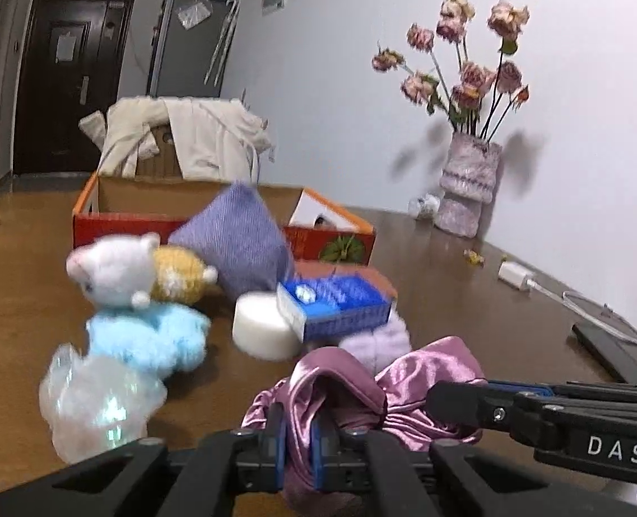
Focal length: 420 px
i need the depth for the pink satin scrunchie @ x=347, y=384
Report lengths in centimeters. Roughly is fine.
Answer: 15
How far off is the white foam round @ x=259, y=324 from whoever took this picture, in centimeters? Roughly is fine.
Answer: 31
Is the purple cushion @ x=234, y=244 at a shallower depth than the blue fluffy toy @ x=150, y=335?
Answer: nope
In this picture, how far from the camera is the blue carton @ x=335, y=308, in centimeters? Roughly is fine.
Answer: 30
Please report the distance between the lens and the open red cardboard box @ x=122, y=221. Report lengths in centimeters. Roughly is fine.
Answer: 36
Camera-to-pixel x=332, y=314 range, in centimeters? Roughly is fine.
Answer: 29
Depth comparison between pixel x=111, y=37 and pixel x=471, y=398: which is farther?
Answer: pixel x=111, y=37
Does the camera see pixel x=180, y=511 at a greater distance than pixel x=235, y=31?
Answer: nope
